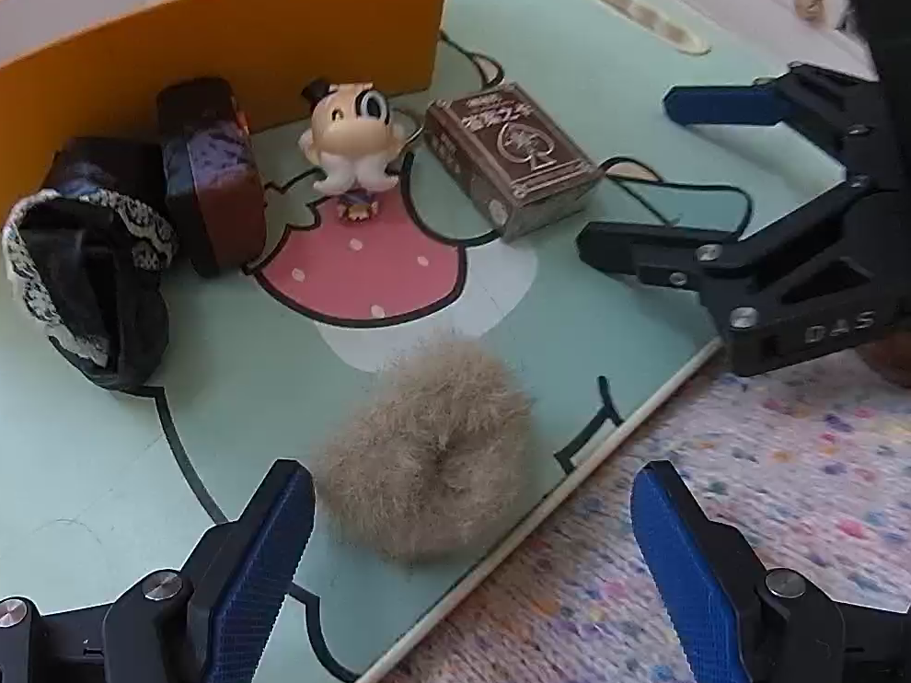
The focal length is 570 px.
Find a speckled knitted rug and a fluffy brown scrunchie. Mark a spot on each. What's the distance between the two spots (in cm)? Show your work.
Speckled knitted rug: pixel (871, 514), depth: about 12.2 cm
Fluffy brown scrunchie: pixel (421, 454), depth: about 12.9 cm
Difference across the image: about 12.6 cm
Depth difference = 12.9 - 12.2 = 0.7 cm
Total distance = sqrt(difference across the image^2 + depth difference^2) = sqrt(12.6^2 + 0.7^2) = 12.6 cm
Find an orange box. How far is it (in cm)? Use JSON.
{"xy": [150, 50], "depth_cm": 14.0}
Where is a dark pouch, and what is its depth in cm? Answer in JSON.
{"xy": [210, 172], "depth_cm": 13.7}
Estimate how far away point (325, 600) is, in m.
0.124
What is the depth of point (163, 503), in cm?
12.8
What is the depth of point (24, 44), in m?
0.174
